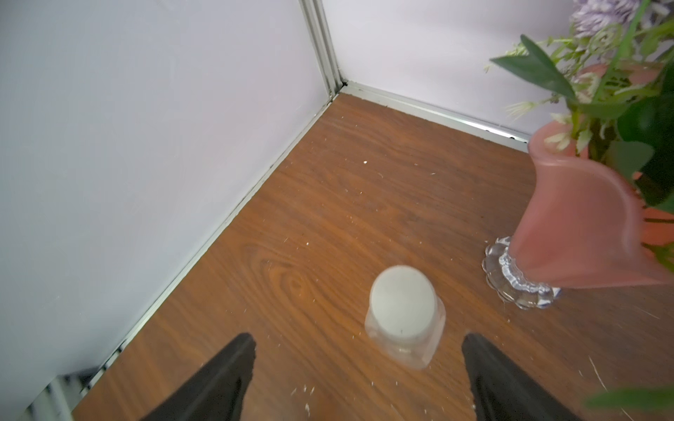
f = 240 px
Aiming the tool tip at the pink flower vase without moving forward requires 0.14 metres right and 0.01 metres up.
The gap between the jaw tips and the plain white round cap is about 0.05 metres.
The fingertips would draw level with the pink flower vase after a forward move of 0.06 metres.
